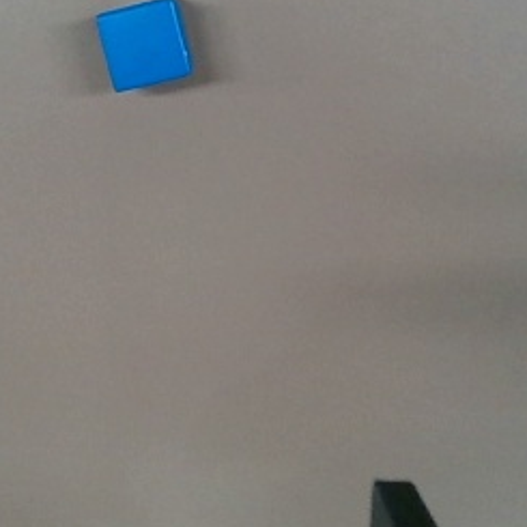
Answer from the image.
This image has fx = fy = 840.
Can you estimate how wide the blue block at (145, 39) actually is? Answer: 5.1 centimetres
